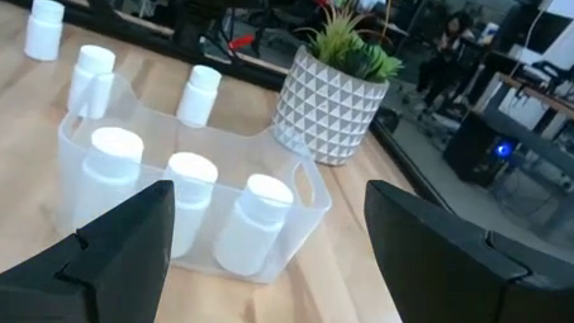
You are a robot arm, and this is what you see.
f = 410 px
[request] Between the claim that the bottle at x=256, y=222 is further left than the cap at x=95, y=58 and the claim that the cap at x=95, y=58 is further left than the bottle at x=256, y=222, which is correct, the first claim or the second claim?
[reply] the second claim
[request] An arrow drawn on the photo from the bottle at x=256, y=222 to the cap at x=95, y=58 points which way horizontally, right or left?
[reply] left
[request] If the screen darkens row by row starting at the top, which of the bottle at x=256, y=222 or the cap at x=95, y=58 goes dark first?
[reply] the cap
